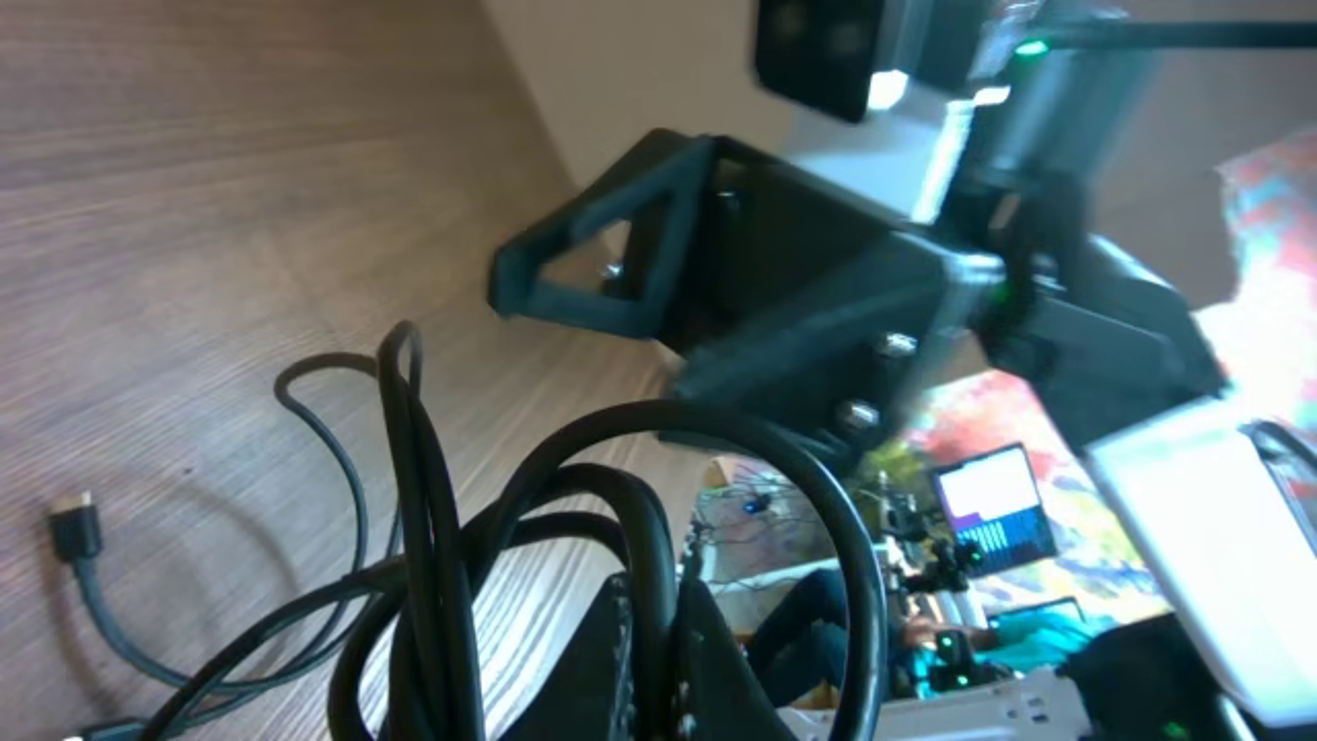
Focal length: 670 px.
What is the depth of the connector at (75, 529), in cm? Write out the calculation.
Real size ≈ 2.8 cm
Opposite edges: (67, 496), (83, 558)
Size in the image = √((83 − 67)² + (558 − 496)²) = 64 px
Distance = focal length × real size / size in the image = 670 × 2.8 / 64 = 29.3 cm
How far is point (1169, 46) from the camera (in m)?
0.21
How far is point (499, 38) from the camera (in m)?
0.78
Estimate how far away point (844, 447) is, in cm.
17.3
